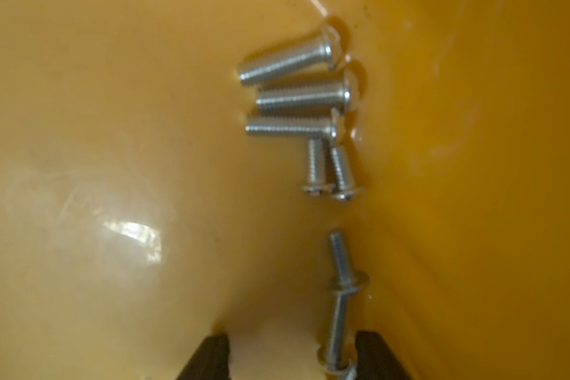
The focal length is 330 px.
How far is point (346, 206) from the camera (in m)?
0.091
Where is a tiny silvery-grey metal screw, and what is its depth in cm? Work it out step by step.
Location: (316, 50)
Edges: (244, 84), (340, 41)
Size in pixels = sqrt((340 - 244)**2 + (84 - 41)**2) = 105 px
Real size ~ 2.4 cm
Distance = focal length * real size / size in pixels = 330 * 2.4 / 105 = 7.5 cm
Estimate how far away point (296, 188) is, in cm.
8.9
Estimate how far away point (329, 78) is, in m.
0.080
